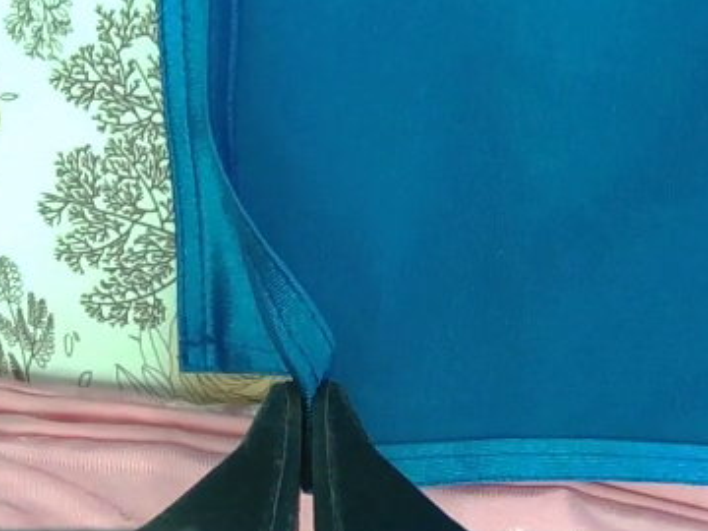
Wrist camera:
the point at [669, 177] depth: 0.170 m.
the point at [103, 274] to the point at [412, 406] dist: 0.085 m.
the point at [433, 471] depth from viewpoint: 0.183 m.
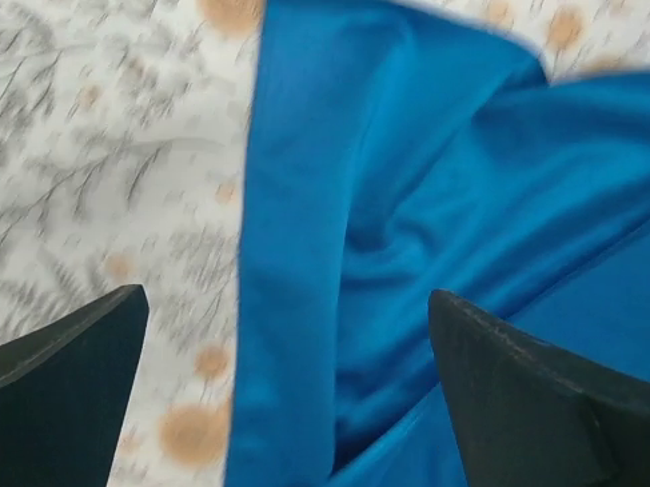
the point at [270, 278] depth: 0.305 m.
the point at [518, 432] to the point at [542, 11] dist: 0.255 m.
the point at [518, 432] depth from viewpoint: 0.094 m.
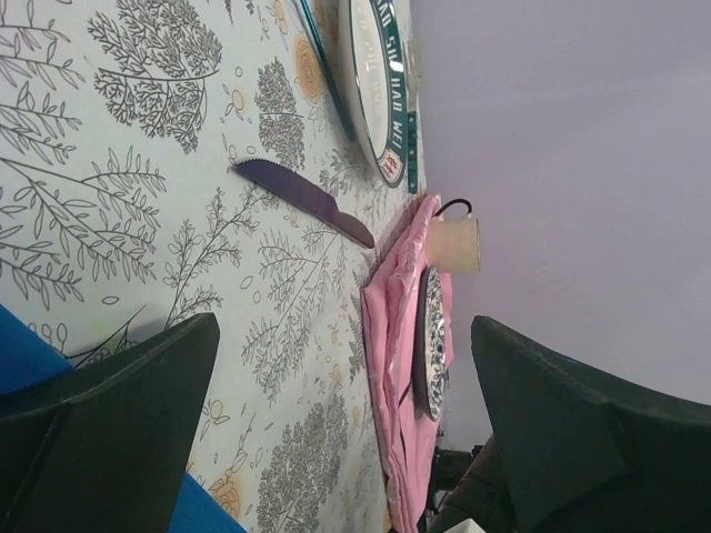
the point at [554, 68] depth: 0.697 m.
the point at [566, 240] to the point at [239, 492] dist: 0.757 m.
the point at [644, 450] depth from viewpoint: 0.063 m.
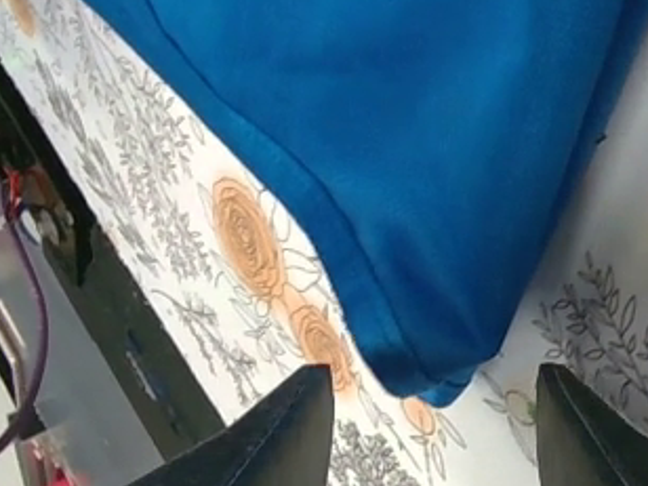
the point at [350, 476] depth: 0.256 m.
the point at [243, 325] to the point at [339, 64] dist: 0.135 m.
the point at [41, 253] depth from viewpoint: 0.527 m.
